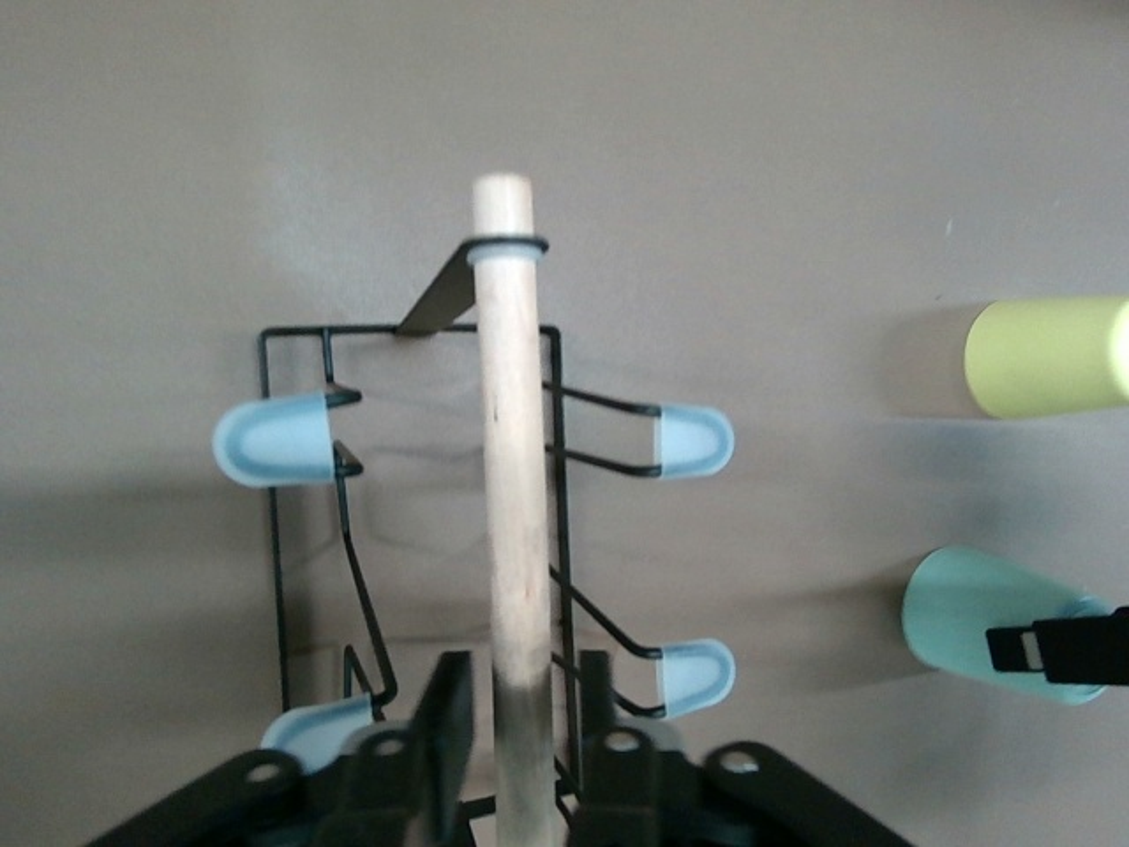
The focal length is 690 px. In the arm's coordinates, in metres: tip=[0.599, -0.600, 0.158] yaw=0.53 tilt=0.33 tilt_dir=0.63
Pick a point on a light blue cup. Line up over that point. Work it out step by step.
Light blue cup: pixel (965, 592)
Spot straight below the gripper: (527, 689)
Gap right in the image ≈ 0.284 m
Gap up in the image ≈ -0.042 m (measured parallel to the ground, though from here the point appears above the landing spot)
Image right, in the arm's axes = (cos(yaw), sin(yaw)) = (cos(0.53), sin(0.53)) = (0.863, 0.506)
Image up, in the arm's axes = (-sin(yaw), cos(yaw)) = (-0.506, 0.863)
Move = gap right × image right + gap up × image up = 0.284 × (0.863, 0.506) + (-0.042) × (-0.506, 0.863) = (0.266, 0.107) m
New position = tip + move = (0.599, -0.600) + (0.266, 0.107) = (0.865, -0.493) m
Length of the move = √(0.266² + 0.107²) = 0.287 m
Lined up to begin with (within 0.02 m)? 0.287 ≥ 0.02, so no
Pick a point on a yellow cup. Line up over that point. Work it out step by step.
Yellow cup: pixel (1041, 357)
Spot straight below the gripper: (527, 689)
Gap right in the image ≈ 0.322 m
Gap up in the image ≈ 0.087 m
Image right, in the arm's axes = (cos(yaw), sin(yaw)) = (cos(0.53), sin(0.53)) = (0.863, 0.506)
Image up, in the arm's axes = (-sin(yaw), cos(yaw)) = (-0.506, 0.863)
Move = gap right × image right + gap up × image up = 0.322 × (0.863, 0.506) + 0.087 × (-0.506, 0.863) = (0.234, 0.238) m
New position = tip + move = (0.599, -0.600) + (0.234, 0.238) = (0.833, -0.362) m
Length of the move = √(0.234² + 0.238²) = 0.334 m
Lined up to begin with (within 0.02 m)? 0.334 ≥ 0.02, so no
